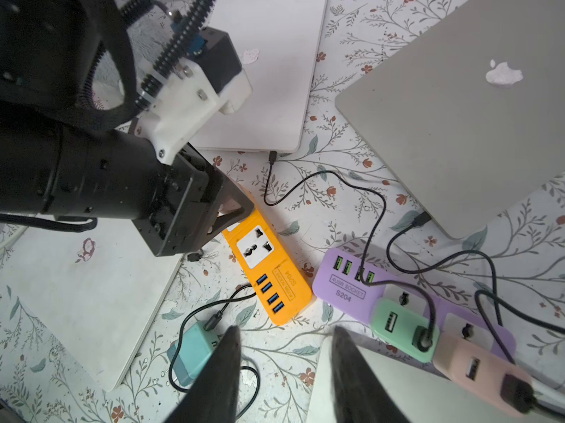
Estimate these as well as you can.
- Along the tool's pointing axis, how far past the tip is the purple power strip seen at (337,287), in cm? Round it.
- 11 cm
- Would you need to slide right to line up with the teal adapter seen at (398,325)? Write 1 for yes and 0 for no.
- 1
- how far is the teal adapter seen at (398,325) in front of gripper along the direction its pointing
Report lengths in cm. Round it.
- 5 cm
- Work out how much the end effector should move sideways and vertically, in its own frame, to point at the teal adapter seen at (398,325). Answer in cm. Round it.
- 8 cm to the right, 6 cm down
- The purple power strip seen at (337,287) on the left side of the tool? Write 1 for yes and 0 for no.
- 0
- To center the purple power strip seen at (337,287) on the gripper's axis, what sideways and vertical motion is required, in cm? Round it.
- 5 cm to the right, 8 cm down
